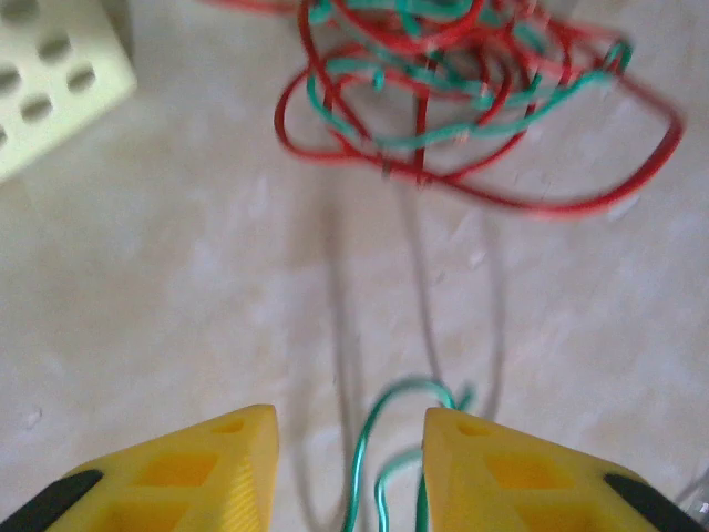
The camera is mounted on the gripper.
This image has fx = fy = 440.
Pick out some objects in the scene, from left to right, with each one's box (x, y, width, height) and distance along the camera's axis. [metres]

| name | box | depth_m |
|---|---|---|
| white perforated block | [0, 0, 135, 182] | 0.113 |
| red wire | [213, 0, 472, 217] | 0.163 |
| green wire | [307, 0, 326, 150] | 0.156 |
| green wire | [341, 378, 133, 154] | 0.150 |

